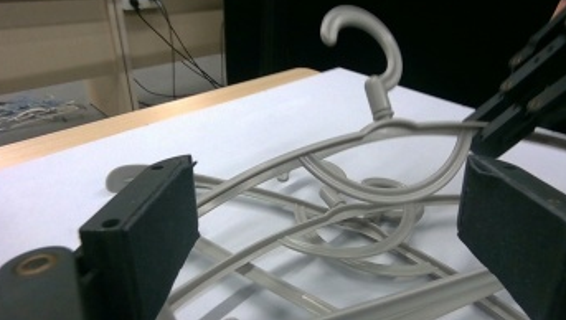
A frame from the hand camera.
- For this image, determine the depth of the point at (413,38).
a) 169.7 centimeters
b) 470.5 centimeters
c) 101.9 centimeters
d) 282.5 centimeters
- c)
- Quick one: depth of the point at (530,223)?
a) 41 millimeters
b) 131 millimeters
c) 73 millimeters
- c)
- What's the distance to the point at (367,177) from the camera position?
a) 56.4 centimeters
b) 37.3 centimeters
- b)
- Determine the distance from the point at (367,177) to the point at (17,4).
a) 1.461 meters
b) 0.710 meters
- a)
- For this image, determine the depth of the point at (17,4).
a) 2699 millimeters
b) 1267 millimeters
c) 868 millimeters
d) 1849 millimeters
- b)
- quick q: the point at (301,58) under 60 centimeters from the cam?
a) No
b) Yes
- a)
